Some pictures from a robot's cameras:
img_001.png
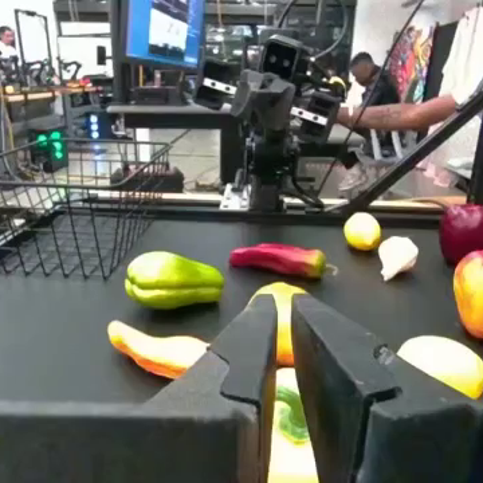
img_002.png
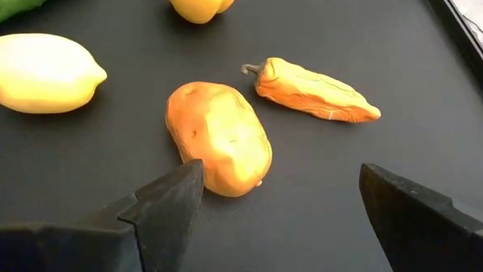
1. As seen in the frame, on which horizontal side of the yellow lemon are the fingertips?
right
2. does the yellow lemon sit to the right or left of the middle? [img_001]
right
